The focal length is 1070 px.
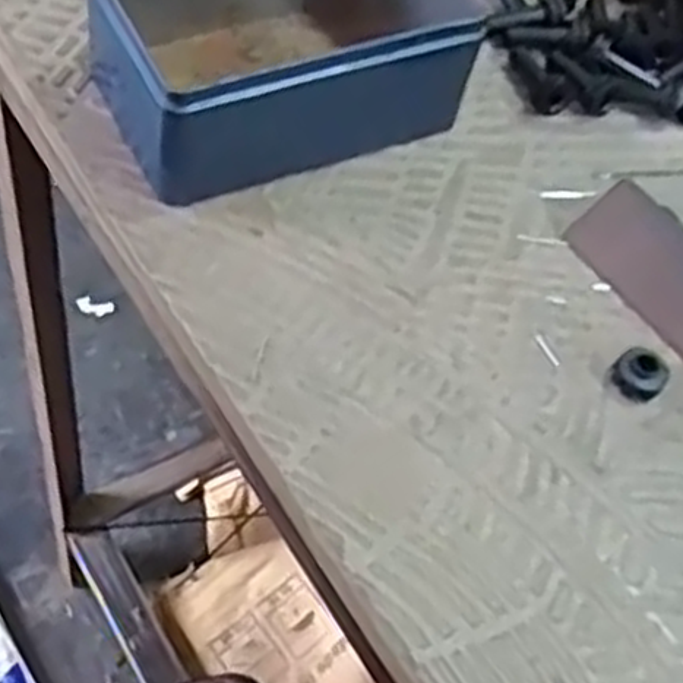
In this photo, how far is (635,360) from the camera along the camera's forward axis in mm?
410

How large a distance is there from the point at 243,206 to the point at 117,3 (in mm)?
105

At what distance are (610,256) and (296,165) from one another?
13.4 cm

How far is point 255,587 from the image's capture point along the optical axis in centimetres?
107.1

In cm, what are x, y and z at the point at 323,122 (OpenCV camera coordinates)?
(-0.7, -9.0, 43.5)

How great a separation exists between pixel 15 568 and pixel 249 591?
0.926 feet

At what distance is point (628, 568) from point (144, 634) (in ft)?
2.342

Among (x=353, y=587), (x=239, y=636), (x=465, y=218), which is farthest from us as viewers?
(x=239, y=636)

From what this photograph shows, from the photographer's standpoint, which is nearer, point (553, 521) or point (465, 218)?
point (553, 521)

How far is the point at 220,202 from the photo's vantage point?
0.436m

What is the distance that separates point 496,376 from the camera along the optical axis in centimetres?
40.8

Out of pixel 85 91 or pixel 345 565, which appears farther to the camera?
pixel 85 91

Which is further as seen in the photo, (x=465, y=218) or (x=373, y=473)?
(x=465, y=218)

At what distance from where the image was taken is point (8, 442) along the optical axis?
1265 mm

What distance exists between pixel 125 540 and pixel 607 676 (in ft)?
3.019

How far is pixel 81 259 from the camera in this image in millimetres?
1411

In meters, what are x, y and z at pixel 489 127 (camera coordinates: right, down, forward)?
(0.067, -0.098, 0.491)

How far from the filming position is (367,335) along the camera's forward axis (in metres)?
0.410

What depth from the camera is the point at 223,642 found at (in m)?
1.046

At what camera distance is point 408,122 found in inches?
18.27

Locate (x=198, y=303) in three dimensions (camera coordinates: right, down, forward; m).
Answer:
(-0.054, -0.014, 0.405)

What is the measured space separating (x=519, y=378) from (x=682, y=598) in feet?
0.301

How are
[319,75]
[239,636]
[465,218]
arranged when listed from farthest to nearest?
1. [239,636]
2. [465,218]
3. [319,75]
